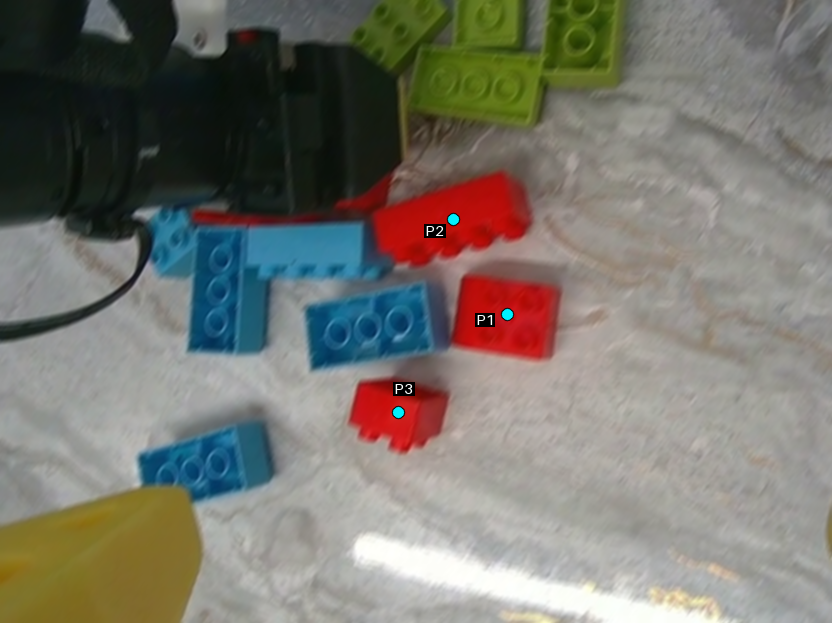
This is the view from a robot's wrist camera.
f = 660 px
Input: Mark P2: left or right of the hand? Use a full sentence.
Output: Horizontally, mark P2 is offset from the gripper to the left.
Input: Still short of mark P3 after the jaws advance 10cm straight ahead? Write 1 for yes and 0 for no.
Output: 1
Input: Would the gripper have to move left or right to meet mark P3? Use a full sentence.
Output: To bring the tool in line with mark P3, nudge it left.
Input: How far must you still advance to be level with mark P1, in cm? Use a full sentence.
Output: Counting only the direction the gripper points, mark P1 is ahead of the jaw tips by 17.7cm.
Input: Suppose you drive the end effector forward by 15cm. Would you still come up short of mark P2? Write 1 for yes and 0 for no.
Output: 1
